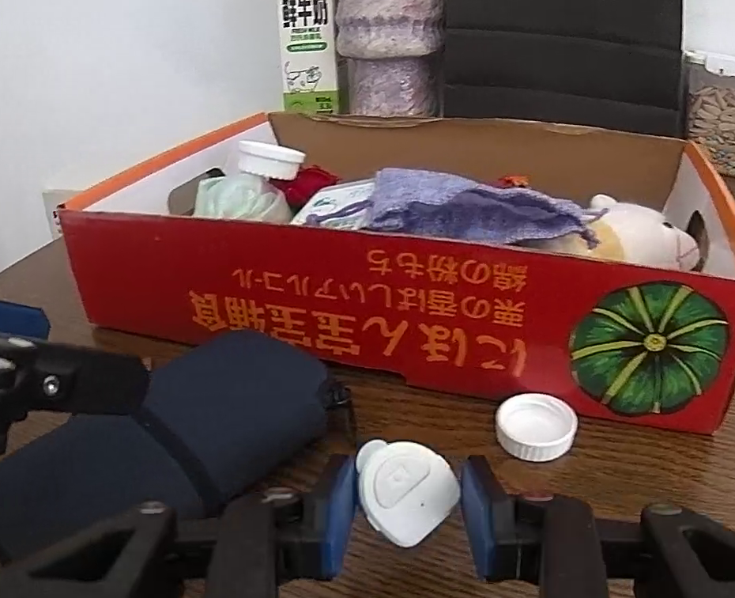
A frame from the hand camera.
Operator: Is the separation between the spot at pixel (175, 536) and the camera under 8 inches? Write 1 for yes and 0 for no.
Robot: 1
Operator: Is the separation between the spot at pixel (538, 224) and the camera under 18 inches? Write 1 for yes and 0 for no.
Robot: 1
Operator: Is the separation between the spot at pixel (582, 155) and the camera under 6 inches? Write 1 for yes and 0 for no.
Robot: 0
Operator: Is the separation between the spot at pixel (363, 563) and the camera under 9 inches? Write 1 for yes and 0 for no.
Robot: 1
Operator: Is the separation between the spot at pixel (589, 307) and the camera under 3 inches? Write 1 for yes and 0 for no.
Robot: 0
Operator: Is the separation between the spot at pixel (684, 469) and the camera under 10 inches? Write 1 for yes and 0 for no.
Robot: 1
